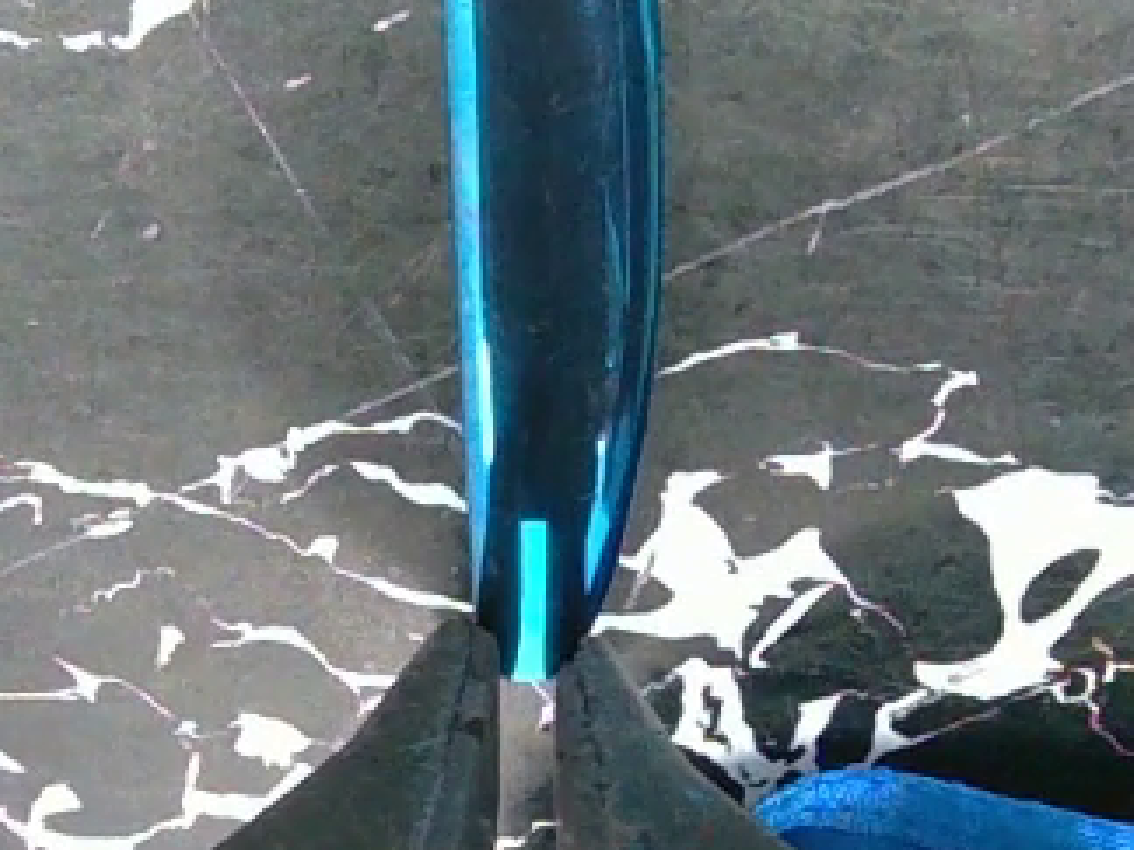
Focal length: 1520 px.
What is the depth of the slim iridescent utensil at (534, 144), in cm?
12.5
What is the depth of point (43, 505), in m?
0.146
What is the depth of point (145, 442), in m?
0.142
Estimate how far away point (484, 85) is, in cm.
12.3
